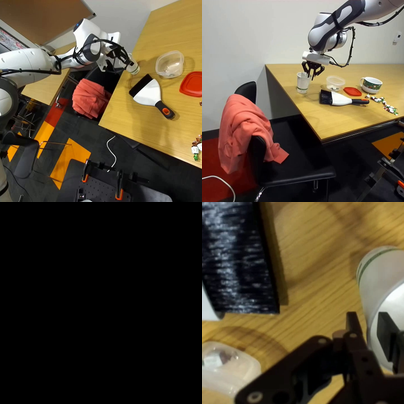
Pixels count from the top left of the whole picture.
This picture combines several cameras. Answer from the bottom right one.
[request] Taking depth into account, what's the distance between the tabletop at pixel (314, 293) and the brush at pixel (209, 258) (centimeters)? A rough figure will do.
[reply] Straight line: 11 centimeters.
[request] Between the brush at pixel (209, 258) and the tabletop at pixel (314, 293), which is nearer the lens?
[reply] The brush is nearer the lens.
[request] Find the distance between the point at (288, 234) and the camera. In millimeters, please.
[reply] 214 millimeters, roughly.
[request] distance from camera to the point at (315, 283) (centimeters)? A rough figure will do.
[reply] 24 centimeters from the camera.
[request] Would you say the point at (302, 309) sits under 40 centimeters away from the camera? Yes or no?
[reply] yes
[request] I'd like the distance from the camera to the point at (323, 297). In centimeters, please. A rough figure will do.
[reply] About 25 centimeters from the camera.
